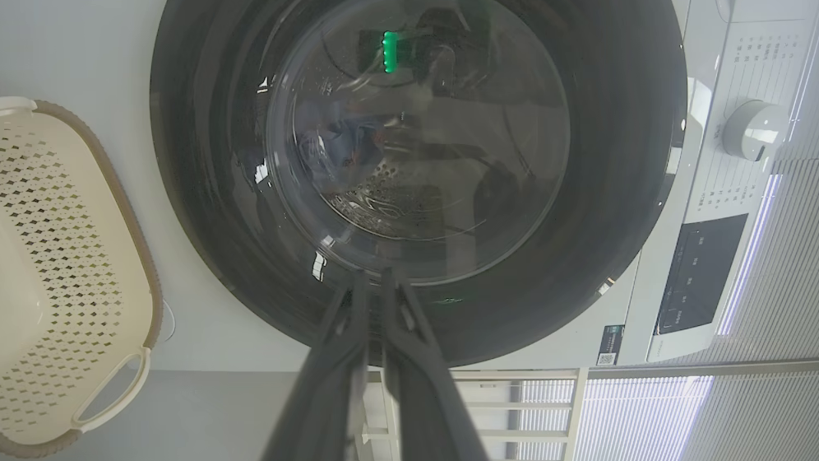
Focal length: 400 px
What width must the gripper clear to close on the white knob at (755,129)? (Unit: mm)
54
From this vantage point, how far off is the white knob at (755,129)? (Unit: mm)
406
